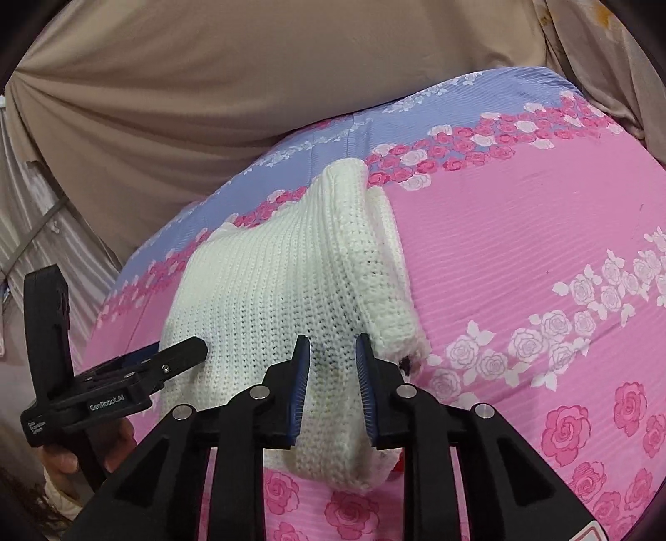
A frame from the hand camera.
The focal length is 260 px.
Compare the depth of the sheet at column 541, row 249 and the spot at column 285, row 64; which is closer to the camera? -> The sheet at column 541, row 249
Compare the depth of the spot at column 473, row 388 and the spot at column 336, row 60; which is closer to the camera? -> The spot at column 473, row 388
Compare the depth of the spot at column 342, row 278 and the spot at column 501, row 251; which is closer to the camera? -> The spot at column 342, row 278
Compare the depth of the spot at column 135, row 427 and the spot at column 337, row 312; which is closer to the camera? -> The spot at column 337, row 312
